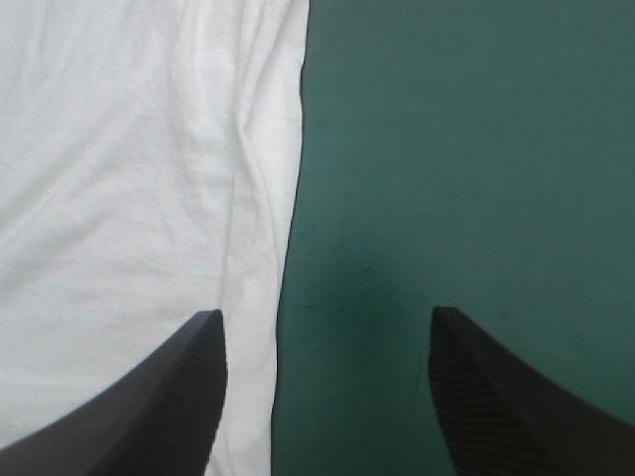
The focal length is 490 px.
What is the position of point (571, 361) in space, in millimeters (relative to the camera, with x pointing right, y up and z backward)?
(156, -90, -303)

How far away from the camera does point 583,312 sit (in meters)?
0.306

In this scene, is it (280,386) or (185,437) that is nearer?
(185,437)

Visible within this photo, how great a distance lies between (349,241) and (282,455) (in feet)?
0.461

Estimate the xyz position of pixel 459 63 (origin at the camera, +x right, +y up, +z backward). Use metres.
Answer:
(0.096, 0.101, -0.328)

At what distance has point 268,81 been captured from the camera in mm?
333

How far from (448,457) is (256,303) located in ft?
0.494

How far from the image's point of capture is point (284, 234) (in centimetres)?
32.1

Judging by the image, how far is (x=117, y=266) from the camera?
1.064 ft

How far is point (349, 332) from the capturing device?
31.4 cm

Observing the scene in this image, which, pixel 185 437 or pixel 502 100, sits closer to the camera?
pixel 185 437

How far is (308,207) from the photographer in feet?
1.064

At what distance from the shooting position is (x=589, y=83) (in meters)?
0.320

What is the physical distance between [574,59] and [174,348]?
0.325m

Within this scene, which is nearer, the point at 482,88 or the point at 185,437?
the point at 185,437

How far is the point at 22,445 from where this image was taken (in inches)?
2.66

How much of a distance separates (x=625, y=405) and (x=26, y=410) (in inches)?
14.75

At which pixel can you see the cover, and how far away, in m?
(149, 218), 0.327 m
